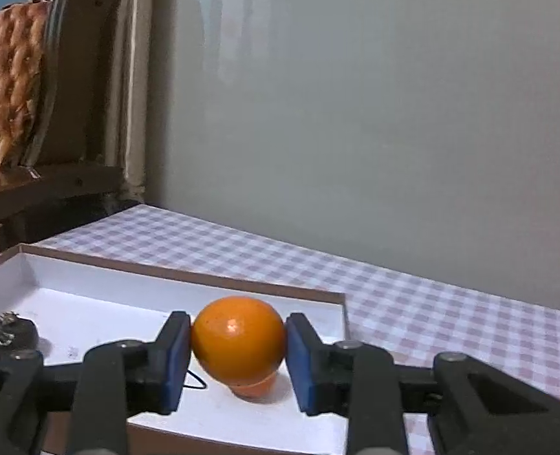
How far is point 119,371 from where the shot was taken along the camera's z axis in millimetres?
85

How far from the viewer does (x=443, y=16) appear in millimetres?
555

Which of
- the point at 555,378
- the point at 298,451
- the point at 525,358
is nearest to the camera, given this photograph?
the point at 298,451

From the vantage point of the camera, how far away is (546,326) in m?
0.484

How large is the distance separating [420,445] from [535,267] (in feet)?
1.205

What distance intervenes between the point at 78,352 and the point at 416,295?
0.373m

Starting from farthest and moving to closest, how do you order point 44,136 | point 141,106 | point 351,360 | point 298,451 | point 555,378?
point 141,106, point 44,136, point 555,378, point 298,451, point 351,360

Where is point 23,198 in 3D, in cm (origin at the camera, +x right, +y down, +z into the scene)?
(-35.2, -3.8, 60.0)

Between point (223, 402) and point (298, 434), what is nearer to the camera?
point (298, 434)

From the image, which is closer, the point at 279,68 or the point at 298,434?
the point at 298,434

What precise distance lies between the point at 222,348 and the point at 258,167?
0.617 m

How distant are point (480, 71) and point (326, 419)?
45.5 centimetres

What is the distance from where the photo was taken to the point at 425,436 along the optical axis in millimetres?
311

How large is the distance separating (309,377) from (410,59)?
0.572m

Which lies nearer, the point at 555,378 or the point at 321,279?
the point at 555,378

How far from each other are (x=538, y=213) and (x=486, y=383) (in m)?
0.553

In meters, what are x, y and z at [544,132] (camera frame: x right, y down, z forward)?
(0.331, -0.113, 0.528)

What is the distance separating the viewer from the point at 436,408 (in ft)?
0.287

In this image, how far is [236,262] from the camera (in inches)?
23.63

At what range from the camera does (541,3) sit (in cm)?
49.0

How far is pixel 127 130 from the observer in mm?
775

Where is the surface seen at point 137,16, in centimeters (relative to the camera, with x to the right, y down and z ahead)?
(-23.1, -34.8, 71.9)

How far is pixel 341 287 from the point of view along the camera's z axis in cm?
55.8
